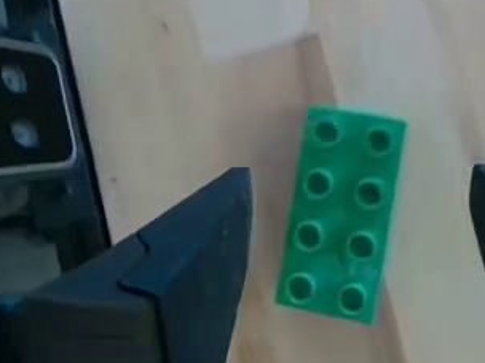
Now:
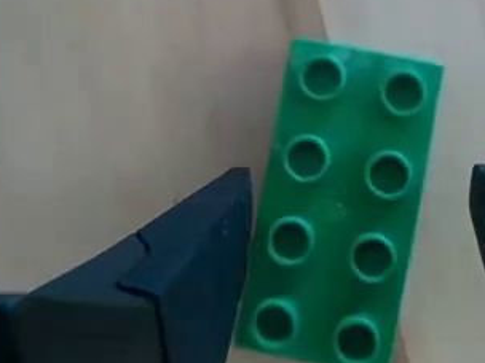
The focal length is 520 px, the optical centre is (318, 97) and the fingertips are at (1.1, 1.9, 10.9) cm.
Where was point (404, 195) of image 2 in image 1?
[380, 207]
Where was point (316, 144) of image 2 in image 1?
[324, 174]
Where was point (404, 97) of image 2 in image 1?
[379, 144]
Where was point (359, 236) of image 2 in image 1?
[352, 233]
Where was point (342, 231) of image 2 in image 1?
[341, 230]
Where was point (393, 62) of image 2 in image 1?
[372, 122]
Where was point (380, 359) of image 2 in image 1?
[366, 310]
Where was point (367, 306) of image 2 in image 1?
[358, 277]
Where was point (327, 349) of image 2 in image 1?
[334, 304]
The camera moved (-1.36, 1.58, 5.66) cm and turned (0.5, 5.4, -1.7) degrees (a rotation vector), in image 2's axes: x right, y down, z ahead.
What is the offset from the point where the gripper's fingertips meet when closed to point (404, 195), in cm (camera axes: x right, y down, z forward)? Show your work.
Match in image 1: (380, 207)
Lens distortion: small
Corrected for the turn = (380, 207) rotated by (-0.5, -5.4, 1.7) degrees = (327, 212)
Shift in x = 327 − 404 = -77 px
Pixels from centre = 327 − 318 = 9 px
Depth = (focal length × move right − pixels from centre × move ahead) ÷ shift = (520 × (-1.36) − 9 × 5.66) ÷ (-77) = (-707.2 − 50.94) ÷ (-77) = -758.14 ÷ (-77) = 9.8 cm
Right of the camera = (x − centre x) × depth ÷ focal length = (404 − 318) × 9.8 ÷ 520 = 1.6 cm
Down from the camera = (y − centre y) × depth ÷ focal length = (195 − 97) × 9.8 ÷ 520 = 1.8 cm
Offset = (right, down, depth) − fingertips = (1.6, 1.8, 9.8) − (1.1, 1.9, 10.9) = (0.5, -0.1, -1.1) cm
Would closing now pinch that exact spot? yes
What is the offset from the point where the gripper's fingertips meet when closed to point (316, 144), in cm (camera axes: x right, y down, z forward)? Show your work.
Match in image 1: (324, 174)
Lens distortion: small
Corrected for the turn = (324, 174) rotated by (-0.5, -5.4, 1.7) degrees = (273, 178)
Shift in x = 273 − 316 = -43 px
Pixels from centre = 273 − 318 = -45 px
Depth = (focal length × move right − pixels from centre × move ahead) ÷ shift = (520 × (-1.36) − (-45) × 5.66) ÷ (-43) = (-707.2 − (-254.7)) ÷ (-43) = -452.5 ÷ (-43) = 10.5 cm
Right of the camera = (x − centre x) × depth ÷ focal length = (316 − 318) × 10.5 ÷ 520 = 0.0 cm
Down from the camera = (y − centre y) × depth ÷ focal length = (144 − 97) × 10.5 ÷ 520 = 0.9 cm
Offset = (right, down, depth) − fingertips = (0.0, 0.9, 10.5) − (1.1, 1.9, 10.9) = (-1.1, -1.0, -0.4) cm
Would closing now pinch that exact spot? yes
